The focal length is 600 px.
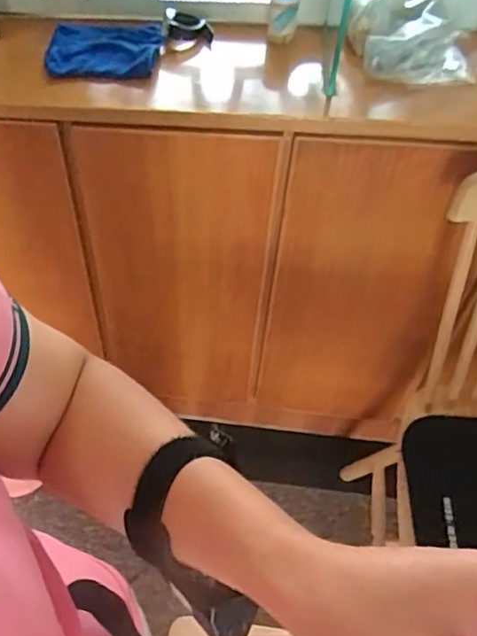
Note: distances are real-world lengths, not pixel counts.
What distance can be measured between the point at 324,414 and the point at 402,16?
30.71 inches

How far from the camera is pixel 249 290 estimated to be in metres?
1.059

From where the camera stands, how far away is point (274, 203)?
940mm

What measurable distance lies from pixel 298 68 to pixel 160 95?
26.5 cm

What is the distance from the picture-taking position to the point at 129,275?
1.028 m

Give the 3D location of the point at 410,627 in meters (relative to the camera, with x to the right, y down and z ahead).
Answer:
(0.057, 0.106, 0.214)

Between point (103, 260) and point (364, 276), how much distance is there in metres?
0.435

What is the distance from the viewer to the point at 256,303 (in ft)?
3.532

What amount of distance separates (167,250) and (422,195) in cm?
39.4

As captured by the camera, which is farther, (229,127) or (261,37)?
(261,37)

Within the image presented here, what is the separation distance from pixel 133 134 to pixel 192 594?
68.4 centimetres

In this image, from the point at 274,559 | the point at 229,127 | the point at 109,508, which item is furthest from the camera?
the point at 229,127

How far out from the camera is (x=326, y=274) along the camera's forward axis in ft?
3.353

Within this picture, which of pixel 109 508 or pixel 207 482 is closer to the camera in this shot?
pixel 207 482

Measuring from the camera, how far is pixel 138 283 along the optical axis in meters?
1.038

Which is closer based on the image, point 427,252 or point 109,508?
point 109,508

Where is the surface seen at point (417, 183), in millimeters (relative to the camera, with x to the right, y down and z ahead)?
(244, -188, 881)

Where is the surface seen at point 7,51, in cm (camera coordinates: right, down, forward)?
(-38.0, -43.8, 94.6)

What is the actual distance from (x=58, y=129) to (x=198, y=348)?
0.466 meters

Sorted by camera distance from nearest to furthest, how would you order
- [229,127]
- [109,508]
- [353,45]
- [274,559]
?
1. [274,559]
2. [109,508]
3. [229,127]
4. [353,45]

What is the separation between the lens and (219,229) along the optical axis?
96.7 centimetres

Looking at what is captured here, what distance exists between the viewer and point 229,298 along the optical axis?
106.6cm

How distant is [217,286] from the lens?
105.0 cm
